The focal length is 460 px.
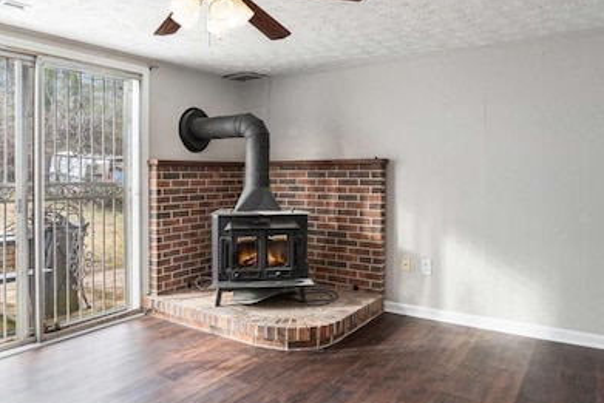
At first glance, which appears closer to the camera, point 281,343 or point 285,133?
point 281,343

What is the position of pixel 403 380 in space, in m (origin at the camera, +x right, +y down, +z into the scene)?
(0.61, 1.07, 2.91)

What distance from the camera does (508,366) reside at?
3.13m

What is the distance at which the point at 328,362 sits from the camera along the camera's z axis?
3165 mm

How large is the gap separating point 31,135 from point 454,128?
3.32 metres

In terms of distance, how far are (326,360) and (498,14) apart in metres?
2.53

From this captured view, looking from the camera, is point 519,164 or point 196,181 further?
point 196,181

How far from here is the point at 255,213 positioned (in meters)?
3.79

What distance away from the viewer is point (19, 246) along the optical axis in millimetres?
3266

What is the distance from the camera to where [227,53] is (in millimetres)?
3741

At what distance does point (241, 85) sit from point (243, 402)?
334cm

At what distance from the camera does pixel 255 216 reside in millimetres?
3796

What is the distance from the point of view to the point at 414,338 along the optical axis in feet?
11.8

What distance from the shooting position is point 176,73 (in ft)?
13.9

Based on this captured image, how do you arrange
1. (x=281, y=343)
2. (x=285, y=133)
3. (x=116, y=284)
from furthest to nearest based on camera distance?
(x=285, y=133) → (x=116, y=284) → (x=281, y=343)

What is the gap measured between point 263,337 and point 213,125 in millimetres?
1984

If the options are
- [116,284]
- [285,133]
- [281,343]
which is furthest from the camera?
[285,133]

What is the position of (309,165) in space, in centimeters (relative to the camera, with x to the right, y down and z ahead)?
(7, -37, 459)

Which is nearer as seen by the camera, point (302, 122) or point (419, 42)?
point (419, 42)

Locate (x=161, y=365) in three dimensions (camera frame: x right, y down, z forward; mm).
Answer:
(-924, 1058, 3058)

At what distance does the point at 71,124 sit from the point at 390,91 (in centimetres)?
272

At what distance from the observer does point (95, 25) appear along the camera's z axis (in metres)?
3.00

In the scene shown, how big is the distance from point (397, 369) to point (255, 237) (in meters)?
1.47
